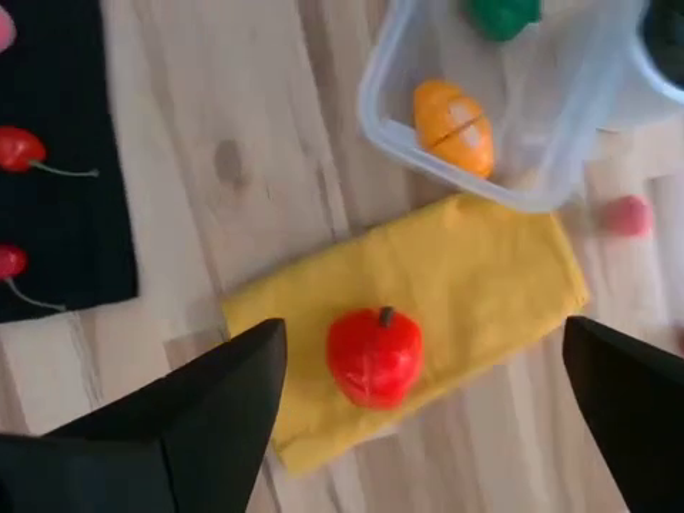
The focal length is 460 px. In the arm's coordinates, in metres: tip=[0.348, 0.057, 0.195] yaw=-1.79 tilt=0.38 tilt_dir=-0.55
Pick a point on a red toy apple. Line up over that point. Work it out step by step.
Red toy apple: pixel (374, 335)
Going straight down, the gripper lands at: (367, 284)
Gap right in the image ≈ 0.001 m
Gap up in the image ≈ -0.027 m
Image right, in the arm's axes = (cos(yaw), sin(yaw)) = (cos(-1.79), sin(-1.79)) = (-0.217, -0.976)
Image up, in the arm's axes = (-sin(yaw), cos(yaw)) = (0.976, -0.217)
Move = gap right × image right + gap up × image up = 0.001 × (-0.217, -0.976) + (-0.027) × (0.976, -0.217) = (-0.027, 0.005) m
Goal = tip + move = (0.348, 0.057) + (-0.027, 0.005) = (0.321, 0.062) m
Distance to move = √((-0.027)² + 0.005²) = 0.027 m
Lined up before moving (within 0.02 m)? 0.027 ≥ 0.02, so no
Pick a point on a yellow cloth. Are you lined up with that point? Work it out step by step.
Yellow cloth: pixel (469, 264)
Going straight down, the gripper lands at: (367, 284)
Gap right in the image ≈ 0.070 m
Gap up in the image ≈ 0.013 m
Image right, in the arm's axes = (cos(yaw), sin(yaw)) = (cos(-1.79), sin(-1.79)) = (-0.217, -0.976)
Image up, in the arm's axes = (-sin(yaw), cos(yaw)) = (0.976, -0.217)
Move = gap right × image right + gap up × image up = 0.070 × (-0.217, -0.976) + 0.013 × (0.976, -0.217) = (-0.003, -0.071) m
Goal = tip + move = (0.348, 0.057) + (-0.003, -0.071) = (0.345, -0.014) m
Distance to move = √((-0.003)² + (-0.071)²) = 0.071 m
Lined up (within 0.02 m)? 0.071 ≥ 0.02, so no
